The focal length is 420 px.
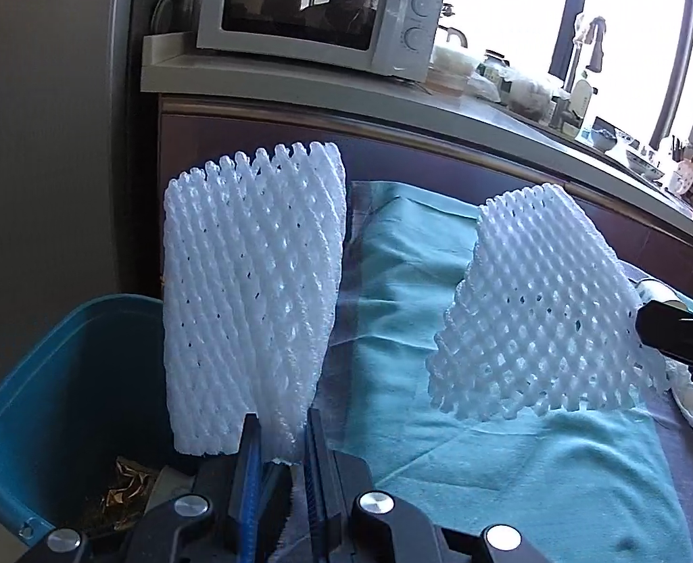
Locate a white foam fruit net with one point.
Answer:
[252,301]

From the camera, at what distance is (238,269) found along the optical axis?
0.139 m

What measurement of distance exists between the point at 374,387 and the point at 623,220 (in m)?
0.903

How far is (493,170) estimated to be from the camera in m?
0.719

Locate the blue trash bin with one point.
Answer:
(39, 396)

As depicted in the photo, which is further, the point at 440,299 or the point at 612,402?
the point at 440,299

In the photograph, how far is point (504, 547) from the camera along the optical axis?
0.060m

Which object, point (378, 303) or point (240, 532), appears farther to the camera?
point (378, 303)

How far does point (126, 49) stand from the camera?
467 mm

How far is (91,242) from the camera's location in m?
0.589

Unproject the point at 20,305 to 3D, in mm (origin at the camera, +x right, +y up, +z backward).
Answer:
(-627, -34, -627)

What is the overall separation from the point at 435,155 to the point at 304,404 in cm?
64.6

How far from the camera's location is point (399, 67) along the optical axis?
2.563 feet

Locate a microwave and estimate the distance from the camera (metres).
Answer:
[316, 4], 0.686 metres

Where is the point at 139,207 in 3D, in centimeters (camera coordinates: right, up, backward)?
(-36.5, 13.9, -67.4)

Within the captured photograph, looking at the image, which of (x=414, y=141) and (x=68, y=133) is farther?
(x=414, y=141)

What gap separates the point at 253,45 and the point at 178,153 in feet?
0.942

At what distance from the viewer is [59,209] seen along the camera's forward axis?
1.780ft

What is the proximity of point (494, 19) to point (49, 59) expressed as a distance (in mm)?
1293

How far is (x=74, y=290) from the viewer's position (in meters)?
0.633
